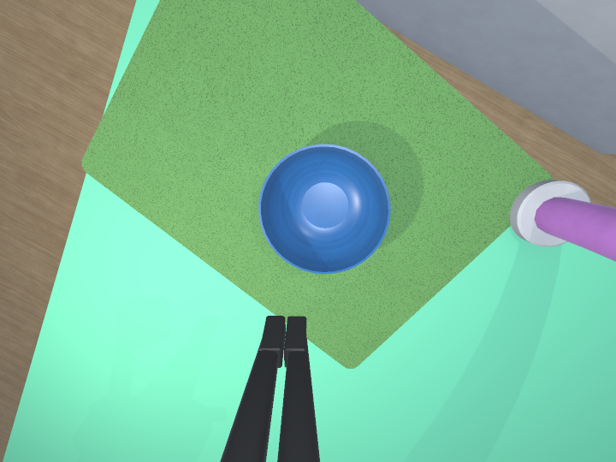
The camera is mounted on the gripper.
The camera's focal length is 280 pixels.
Say the depth of pixel (451, 364).
[1] 11 inches [2] 7 inches [3] 19 inches
3
Ranking the bowl near (324, 209) and pixel (607, 461) by distance from the camera, which comes out farther?
[1] the bowl near (324, 209) [2] pixel (607, 461)
2
how far is pixel (498, 111) from the bowl near (324, 209) in real life
[1] 15 inches [2] 23 inches [3] 36 inches
3
which one is more distant pixel (207, 89) or pixel (609, 411)
[1] pixel (609, 411) [2] pixel (207, 89)
1
Identify whichever of pixel (498, 111) and pixel (136, 442) lies farther from the camera.
[1] pixel (498, 111) [2] pixel (136, 442)
1
Length of the straight line joining pixel (207, 89) and pixel (609, 411)?
[1] 58 inches [2] 32 inches [3] 17 inches [4] 107 inches
2
